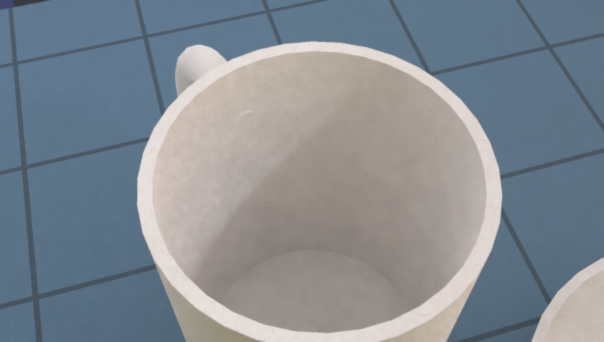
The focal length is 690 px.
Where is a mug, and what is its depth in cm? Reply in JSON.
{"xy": [316, 197], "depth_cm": 21.2}
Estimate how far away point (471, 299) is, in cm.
23.5
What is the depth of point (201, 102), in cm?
15.5
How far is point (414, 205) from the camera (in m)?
0.19
